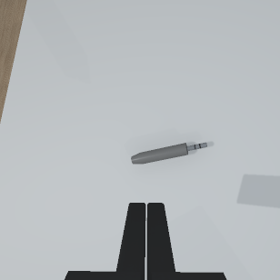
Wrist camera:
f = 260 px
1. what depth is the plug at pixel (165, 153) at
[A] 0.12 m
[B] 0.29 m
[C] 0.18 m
[C]
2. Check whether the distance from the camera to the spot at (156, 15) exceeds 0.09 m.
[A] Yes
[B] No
[A]
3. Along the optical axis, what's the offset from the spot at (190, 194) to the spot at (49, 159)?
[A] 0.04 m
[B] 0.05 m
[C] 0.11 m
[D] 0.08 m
[A]
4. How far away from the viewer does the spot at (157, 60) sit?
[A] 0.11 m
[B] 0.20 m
[B]
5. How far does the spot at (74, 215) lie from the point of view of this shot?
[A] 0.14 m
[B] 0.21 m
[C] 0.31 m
[B]
